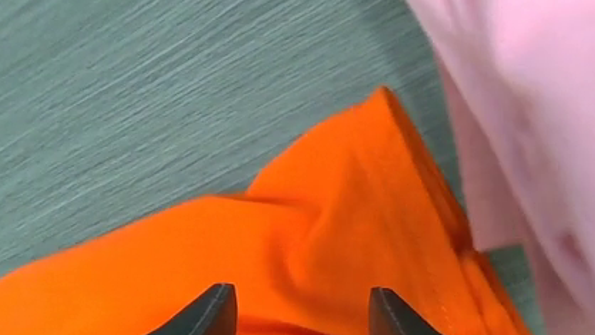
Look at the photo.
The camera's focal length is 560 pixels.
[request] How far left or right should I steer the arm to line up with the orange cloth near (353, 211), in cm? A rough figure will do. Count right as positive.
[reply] 2
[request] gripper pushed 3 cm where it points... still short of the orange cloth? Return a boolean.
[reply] True
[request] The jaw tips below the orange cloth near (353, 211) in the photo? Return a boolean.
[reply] True
